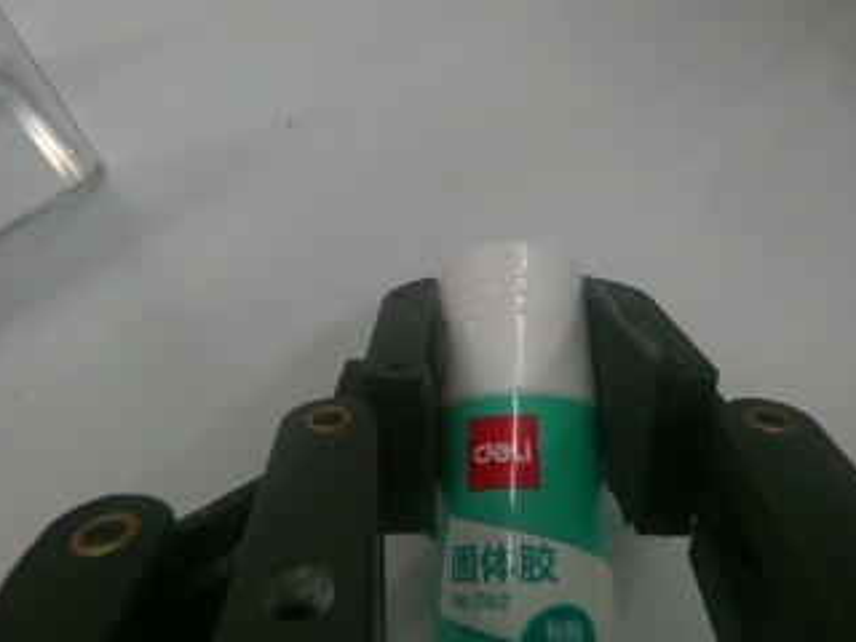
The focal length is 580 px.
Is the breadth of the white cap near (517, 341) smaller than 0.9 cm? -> No.
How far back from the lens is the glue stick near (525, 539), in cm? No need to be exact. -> From where the picture was taken, the glue stick near (525, 539) is about 7 cm away.
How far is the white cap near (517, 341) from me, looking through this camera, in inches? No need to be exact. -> Looking through the camera, the white cap near (517, 341) is about 3 in away.
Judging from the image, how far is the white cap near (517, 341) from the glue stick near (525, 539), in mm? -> distance from the white cap near (517, 341) to the glue stick near (525, 539) is roughly 26 mm
